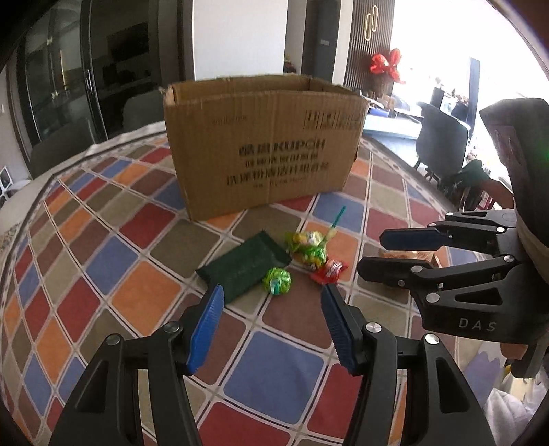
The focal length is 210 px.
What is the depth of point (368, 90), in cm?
202.6
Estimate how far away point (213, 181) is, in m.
0.217
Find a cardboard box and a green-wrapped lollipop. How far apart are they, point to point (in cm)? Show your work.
Cardboard box: at (258, 140), depth ≈ 19.7 cm
Green-wrapped lollipop: at (277, 281), depth ≈ 18.3 cm
Difference in the image plane ≈ 13.7 cm
Depth difference = 19.7 - 18.3 = 1.4 cm
Straight-line distance = √(difference in the image plane² + depth difference²) = √(13.7² + 1.4²) = 13.8 cm
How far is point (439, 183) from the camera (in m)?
0.546
